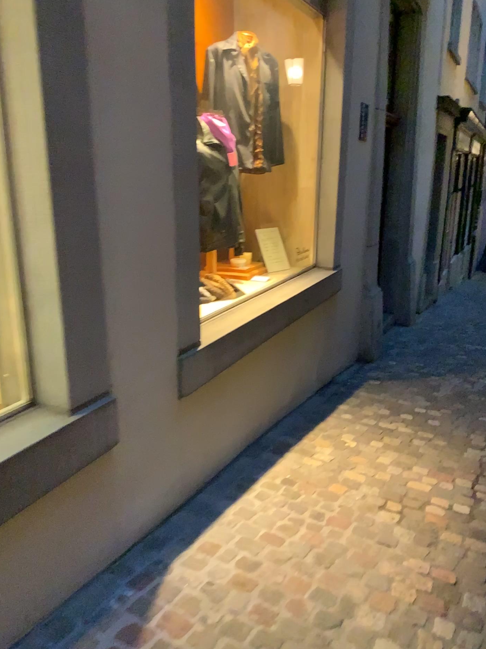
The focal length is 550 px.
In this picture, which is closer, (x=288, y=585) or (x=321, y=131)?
(x=288, y=585)

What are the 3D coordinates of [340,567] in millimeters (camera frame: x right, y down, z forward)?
(370, 922, 2113)

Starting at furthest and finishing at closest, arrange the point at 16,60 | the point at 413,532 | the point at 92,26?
the point at 413,532
the point at 92,26
the point at 16,60

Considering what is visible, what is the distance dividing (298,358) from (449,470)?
118cm

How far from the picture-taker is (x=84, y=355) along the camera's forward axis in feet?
5.74

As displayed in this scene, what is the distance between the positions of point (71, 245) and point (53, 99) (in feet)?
1.34

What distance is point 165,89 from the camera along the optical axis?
196cm

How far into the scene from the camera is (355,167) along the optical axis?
4302 millimetres

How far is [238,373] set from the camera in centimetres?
287

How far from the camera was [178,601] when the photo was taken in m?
1.85

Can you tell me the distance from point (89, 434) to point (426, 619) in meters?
1.29

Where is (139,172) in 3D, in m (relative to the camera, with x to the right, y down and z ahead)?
(-0.36, -0.52, 1.89)

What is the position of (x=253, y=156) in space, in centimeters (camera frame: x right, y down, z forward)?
(7, -112, 368)

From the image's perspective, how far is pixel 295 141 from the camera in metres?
4.11

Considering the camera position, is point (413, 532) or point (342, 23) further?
point (342, 23)

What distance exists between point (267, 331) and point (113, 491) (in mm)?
1350

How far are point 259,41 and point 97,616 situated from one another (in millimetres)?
3621

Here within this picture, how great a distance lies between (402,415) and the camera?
12.6 feet

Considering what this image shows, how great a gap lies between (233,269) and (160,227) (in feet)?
5.60

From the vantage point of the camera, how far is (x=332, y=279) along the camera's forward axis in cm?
415

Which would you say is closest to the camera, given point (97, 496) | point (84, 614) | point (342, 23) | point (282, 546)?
point (84, 614)

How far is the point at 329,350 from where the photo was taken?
4.41m

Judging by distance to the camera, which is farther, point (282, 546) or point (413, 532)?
point (413, 532)
